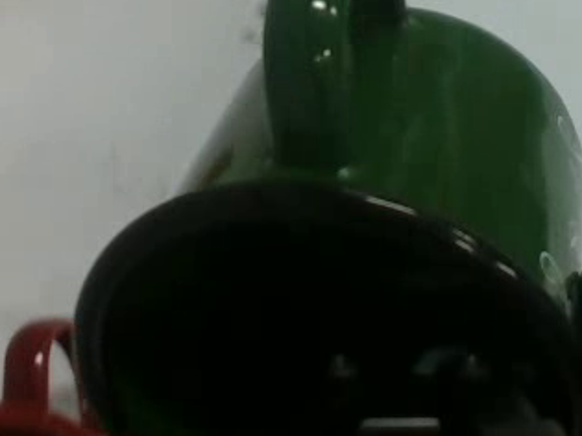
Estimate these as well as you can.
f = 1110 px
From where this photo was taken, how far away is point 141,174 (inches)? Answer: 17.0
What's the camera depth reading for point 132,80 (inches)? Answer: 17.4
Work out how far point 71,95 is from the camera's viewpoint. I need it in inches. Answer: 17.6
